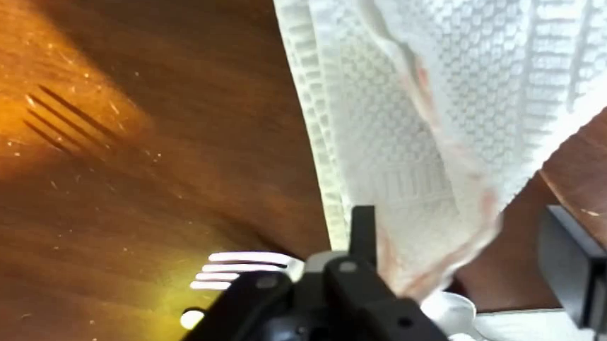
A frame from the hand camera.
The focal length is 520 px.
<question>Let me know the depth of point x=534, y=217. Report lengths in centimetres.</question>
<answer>23.3 cm</answer>
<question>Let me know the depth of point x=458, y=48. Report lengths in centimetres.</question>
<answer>17.1 cm</answer>
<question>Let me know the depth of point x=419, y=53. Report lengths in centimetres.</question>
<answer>17.4 cm</answer>
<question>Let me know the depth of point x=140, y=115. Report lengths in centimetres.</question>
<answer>21.2 cm</answer>
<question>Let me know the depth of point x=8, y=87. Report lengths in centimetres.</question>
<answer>20.8 cm</answer>
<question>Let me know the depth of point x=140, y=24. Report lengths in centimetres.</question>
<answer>19.5 cm</answer>
